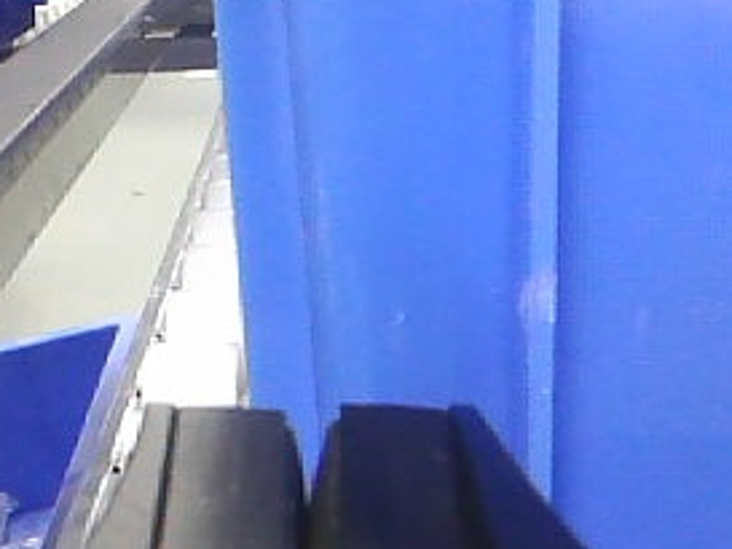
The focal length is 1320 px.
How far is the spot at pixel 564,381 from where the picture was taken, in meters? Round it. 0.20 meters
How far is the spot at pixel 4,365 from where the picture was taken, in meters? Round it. 1.23 meters
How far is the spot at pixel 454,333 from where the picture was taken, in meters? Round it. 0.20 meters
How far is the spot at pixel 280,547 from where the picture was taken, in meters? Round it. 0.09 meters
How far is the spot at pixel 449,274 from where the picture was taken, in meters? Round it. 0.19 meters
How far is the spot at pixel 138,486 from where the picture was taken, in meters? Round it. 0.10 meters
